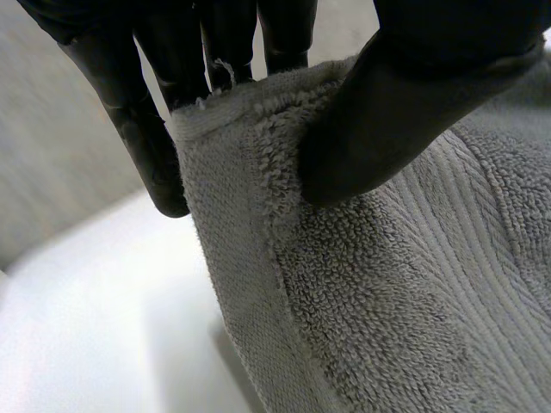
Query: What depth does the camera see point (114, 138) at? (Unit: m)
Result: Around 0.549 metres.
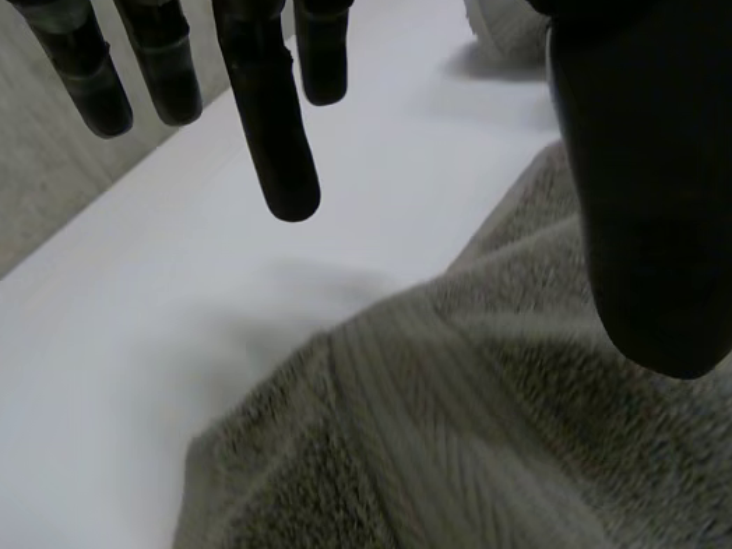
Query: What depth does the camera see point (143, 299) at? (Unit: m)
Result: Around 0.322 metres.
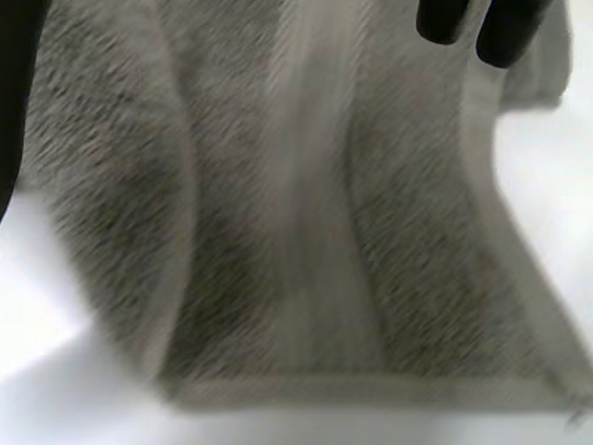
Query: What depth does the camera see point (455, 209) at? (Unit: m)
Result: Around 0.219 metres.
